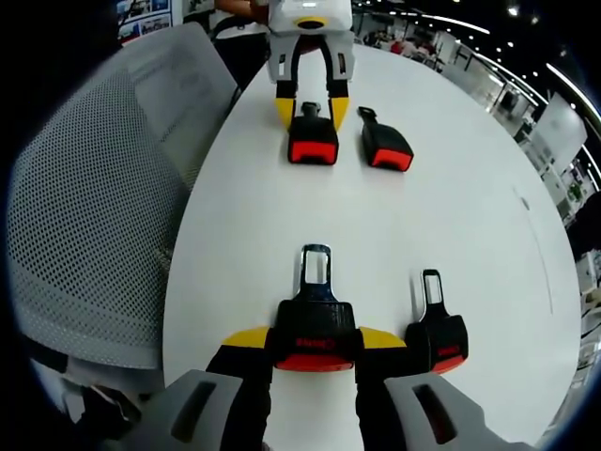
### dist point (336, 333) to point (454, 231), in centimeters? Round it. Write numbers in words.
Eighteen centimetres.

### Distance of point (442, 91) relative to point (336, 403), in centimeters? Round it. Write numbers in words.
One hundred centimetres.

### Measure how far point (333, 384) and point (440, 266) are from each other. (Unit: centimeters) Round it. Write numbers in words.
Fifteen centimetres.

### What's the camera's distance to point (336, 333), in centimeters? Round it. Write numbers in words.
Eleven centimetres.

